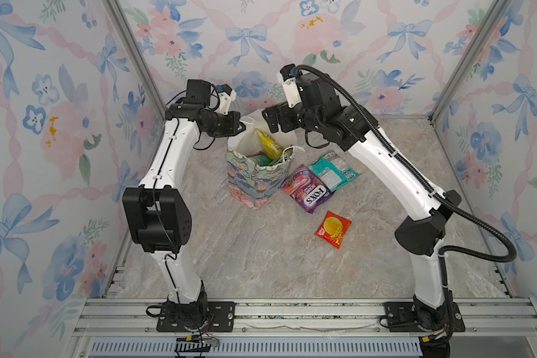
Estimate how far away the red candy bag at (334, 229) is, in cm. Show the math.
Opposite edges: (327, 242), (340, 216)
Physical size ≈ 9.4 cm
Size in pixels = √((340 - 327)² + (242 - 216)²) = 29 px
Focal length ≈ 280 px
Depth = focal length × physical size / size in pixels = 280 × 9.4 / 29 = 90.8 cm
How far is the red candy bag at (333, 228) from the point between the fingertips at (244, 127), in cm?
42.8
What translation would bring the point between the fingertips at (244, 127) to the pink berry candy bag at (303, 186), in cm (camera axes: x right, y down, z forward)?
19.2, 19.8, 10.6
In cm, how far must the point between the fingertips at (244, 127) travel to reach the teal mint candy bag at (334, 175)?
36.9
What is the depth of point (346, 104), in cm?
123.1
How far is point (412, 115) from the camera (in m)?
1.274
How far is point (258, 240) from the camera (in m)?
0.887
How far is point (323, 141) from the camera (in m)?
1.153
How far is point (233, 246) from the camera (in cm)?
88.2
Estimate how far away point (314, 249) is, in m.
0.876
